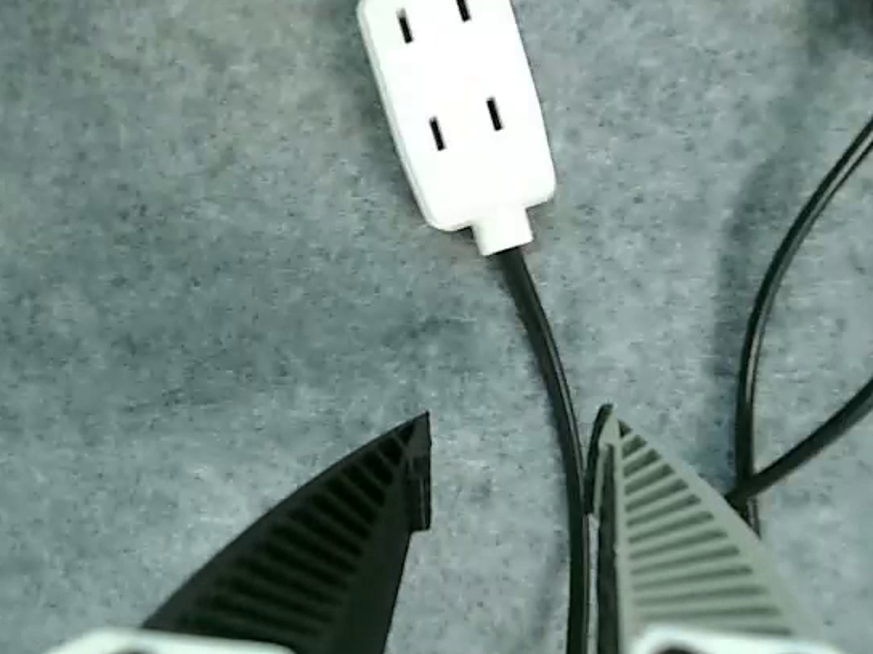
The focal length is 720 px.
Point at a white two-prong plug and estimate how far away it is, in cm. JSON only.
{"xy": [443, 44], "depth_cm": 14.0}
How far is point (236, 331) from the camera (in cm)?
17.2
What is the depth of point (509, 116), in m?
0.141
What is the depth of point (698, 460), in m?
0.158
